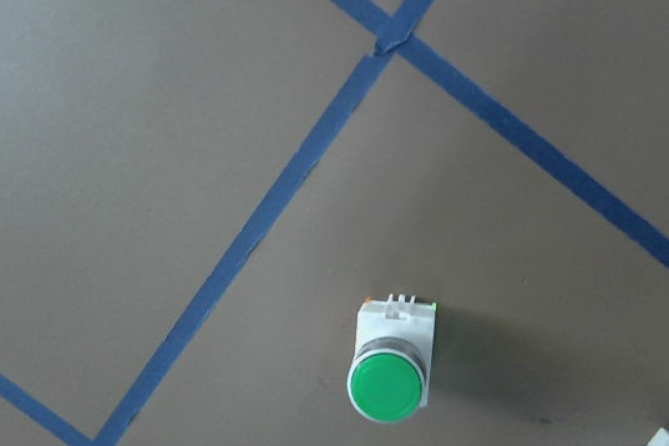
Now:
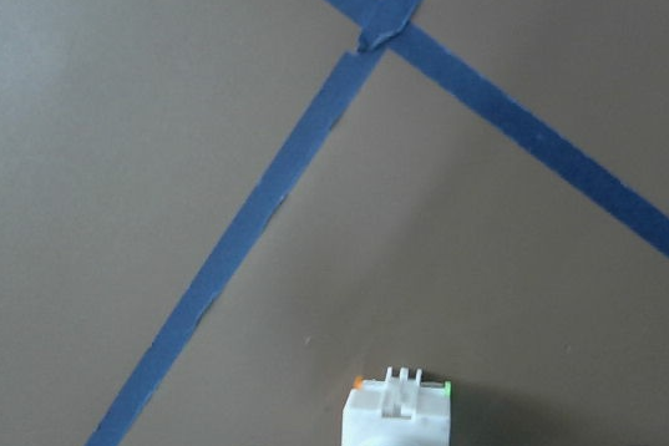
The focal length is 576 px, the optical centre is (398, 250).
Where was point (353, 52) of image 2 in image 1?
[370, 55]
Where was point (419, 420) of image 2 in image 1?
[412, 320]
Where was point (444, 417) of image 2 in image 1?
[430, 319]
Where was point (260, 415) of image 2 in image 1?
[292, 329]
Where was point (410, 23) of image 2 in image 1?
[412, 34]
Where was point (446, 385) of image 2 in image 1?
[433, 304]
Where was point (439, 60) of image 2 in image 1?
[433, 63]
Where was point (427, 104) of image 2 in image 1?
[424, 94]
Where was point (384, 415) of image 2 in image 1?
[387, 317]
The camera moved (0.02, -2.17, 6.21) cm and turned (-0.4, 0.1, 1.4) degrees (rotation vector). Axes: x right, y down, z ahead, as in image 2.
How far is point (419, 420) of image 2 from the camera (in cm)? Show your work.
In image 1: (412, 320)
Lens distortion: small
With the camera's turn undone = (412, 320) rotated by (0.4, -0.1, -1.4) degrees = (413, 316)
Shift in y = 316 - 420 = -104 px
Pixels from centre = 316 - 250 = 66 px
Depth = (focal length × move down - pixels from centre × move ahead) / shift = (576 × (-2.17) - 66 × 6.21) / (-104) = (-1249.92 - 409.86) / (-104) = -1659.78 / (-104) = 16.0 cm
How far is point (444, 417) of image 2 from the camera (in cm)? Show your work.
In image 1: (430, 319)
Lens distortion: small
With the camera's turn undone = (430, 319) rotated by (0.4, -0.1, -1.4) degrees = (431, 314)
Shift in y = 314 - 417 = -103 px
Pixels from centre = 314 - 250 = 64 px
Depth = (focal length × move down - pixels from centre × move ahead) / shift = (576 × (-2.17) - 64 × 6.21) / (-103) = (-1249.92 - 397.44) / (-103) = -1647.36 / (-103) = 16.0 cm
